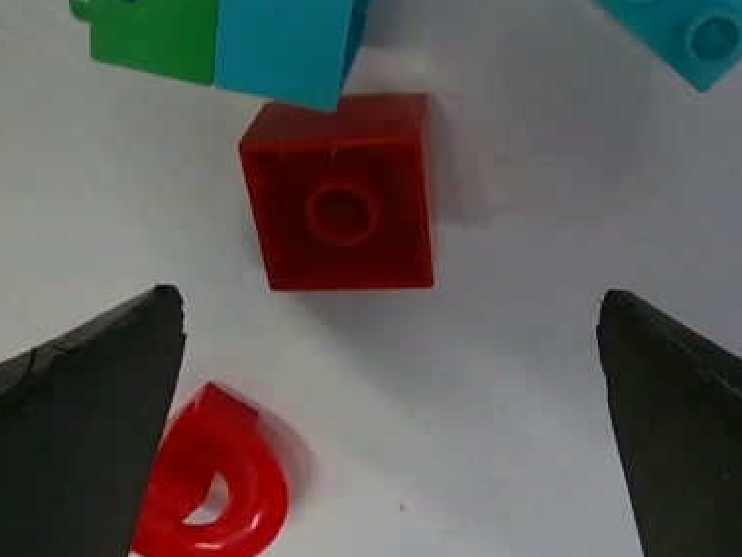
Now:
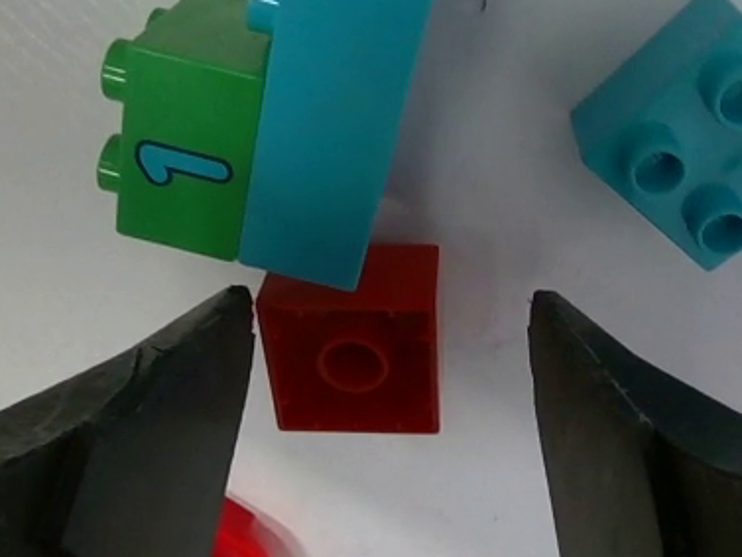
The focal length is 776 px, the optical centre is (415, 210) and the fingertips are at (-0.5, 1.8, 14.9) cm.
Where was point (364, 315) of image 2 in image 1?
[349, 154]
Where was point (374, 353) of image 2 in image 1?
[363, 199]
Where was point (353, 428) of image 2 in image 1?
[344, 281]
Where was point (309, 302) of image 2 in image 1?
[292, 139]
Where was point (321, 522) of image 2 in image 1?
[327, 415]
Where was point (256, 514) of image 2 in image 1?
[259, 412]
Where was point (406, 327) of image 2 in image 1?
[393, 168]
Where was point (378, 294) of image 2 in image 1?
[359, 120]
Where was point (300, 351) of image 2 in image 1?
[286, 199]
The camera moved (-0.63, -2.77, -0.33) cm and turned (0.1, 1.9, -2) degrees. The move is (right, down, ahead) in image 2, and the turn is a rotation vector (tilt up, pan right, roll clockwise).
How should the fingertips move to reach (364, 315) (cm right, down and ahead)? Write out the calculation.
In image 1: (349, 154)
Lens distortion: small
With the camera's turn undone = (349, 154) rotated by (-0.1, -1.9, 2) degrees = (325, 152)
Parallax in y = 152 − 315 = -163 px
Pixels from centre = 152 − 210 = -58 px
Depth = (focal length × move down − pixels from centre × move ahead) / parallax = (776 × (-2.77) − (-58) × (-0.33)) / (-163) = (-2149.52 − 19.14) / (-163) = -2168.66 / (-163) = 13.3 cm
Right of the camera = (x − centre x) × depth / focal length = (364 − 415) × 13.3 / 776 = -0.9 cm
Down from the camera = (y − centre y) × depth / focal length = (315 − 210) × 13.3 / 776 = 1.8 cm
From the fingertips = (right, down, depth) − fingertips = (-0.9, 1.8, 13.3) − (-0.5, 1.8, 14.9) = (-0.4, 0.0, -1.6) cm
Between the fingers? maybe
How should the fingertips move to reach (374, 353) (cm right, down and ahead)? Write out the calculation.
In image 1: (363, 199)
Lens distortion: small
With the camera's turn undone = (363, 199) rotated by (-0.1, -1.9, 2) degrees = (337, 198)
Parallax in y = 198 − 353 = -155 px
Pixels from centre = 198 − 210 = -12 px
Depth = (focal length × move down − pixels from centre × move ahead) / parallax = (776 × (-2.77) − (-12) × (-0.33)) / (-155) = (-2149.52 − 3.96) / (-155) = -2153.48 / (-155) = 13.9 cm
Right of the camera = (x − centre x) × depth / focal length = (374 − 415) × 13.9 / 776 = -0.7 cm
Down from the camera = (y − centre y) × depth / focal length = (353 − 210) × 13.9 / 776 = 2.6 cm
From the fingertips = (right, down, depth) − fingertips = (-0.7, 2.6, 13.9) − (-0.5, 1.8, 14.9) = (-0.2, 0.8, -1.0) cm
Between the fingers? yes
